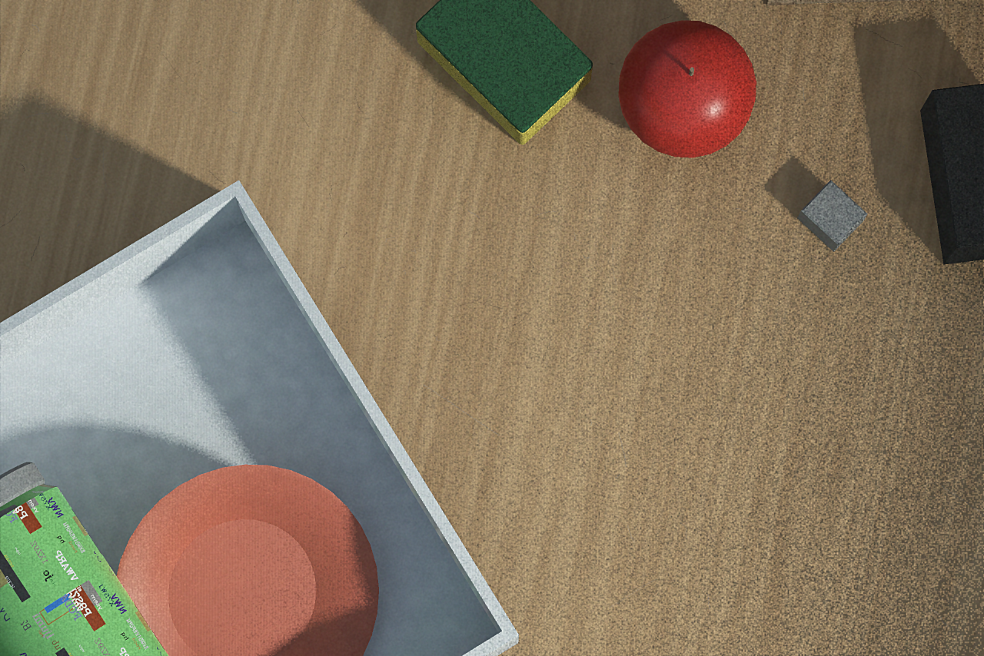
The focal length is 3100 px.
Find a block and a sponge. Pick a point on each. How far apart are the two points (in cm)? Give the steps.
Block: at (832, 216), depth ≈ 179.0 cm
Sponge: at (506, 59), depth ≈ 179.1 cm
Gap in the image plane ≈ 20.9 cm
Depth gap = 179.1 - 179.0 = 0.1 cm
Straight-line distance = √(gap in the image plane² + depth gap²) = √(20.9² + 0.1²) = 20.9 cm
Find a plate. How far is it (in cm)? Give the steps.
Location: (253, 568)
Edges: (120, 560), (374, 560)
Size in pixels = 374 - 120 = 254 px
True size ≈ 14.5 cm
Depth = focal length · true size / size in pixels = 3100 · 14.5 / 254 = 177.0 cm
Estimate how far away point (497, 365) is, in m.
1.801
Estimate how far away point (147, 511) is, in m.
1.785
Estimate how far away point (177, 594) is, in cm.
174.3
